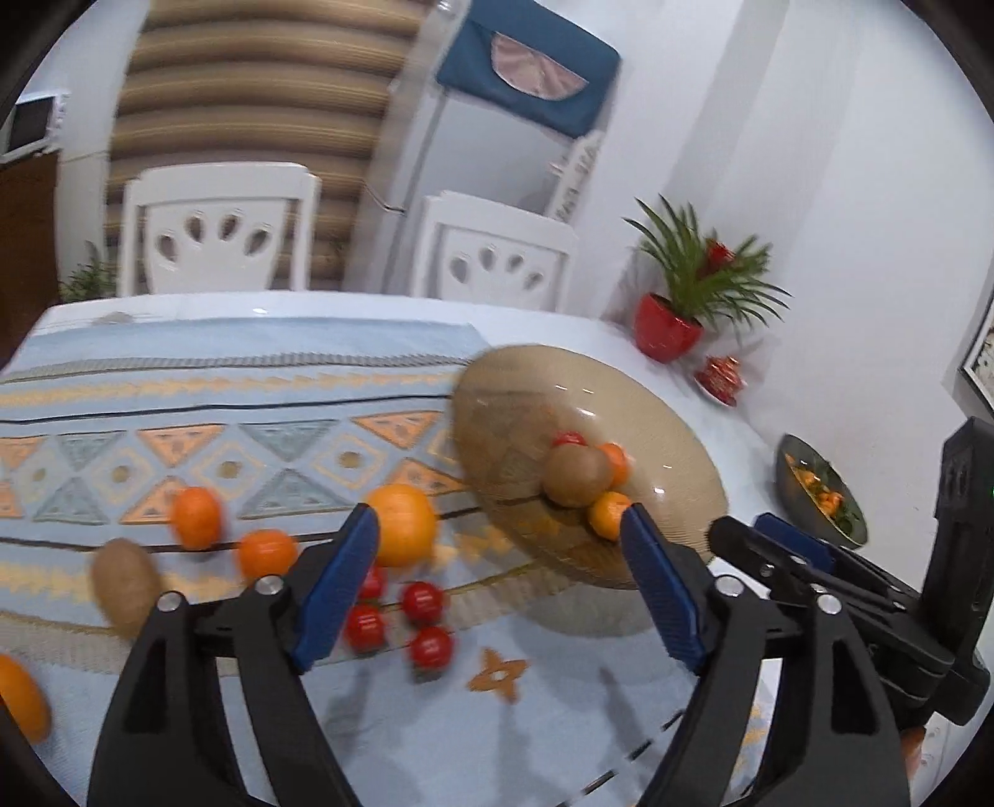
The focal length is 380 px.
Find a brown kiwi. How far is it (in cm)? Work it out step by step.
Location: (578, 475)
Endpoints: (543, 471), (611, 481)
Span in pixels = √((611 - 543)² + (481 - 471)²) = 69 px
Actual span ≈ 6.1 cm
Distance from the camera = focal length × actual span / span in pixels = 380 × 6.1 / 69 = 33.6 cm
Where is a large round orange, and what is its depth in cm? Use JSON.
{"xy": [409, 522], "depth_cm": 22.5}
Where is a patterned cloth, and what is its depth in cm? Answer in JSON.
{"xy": [560, 688], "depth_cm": 20.5}
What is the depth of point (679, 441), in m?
0.38
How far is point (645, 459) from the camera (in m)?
0.39
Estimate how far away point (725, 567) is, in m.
0.35
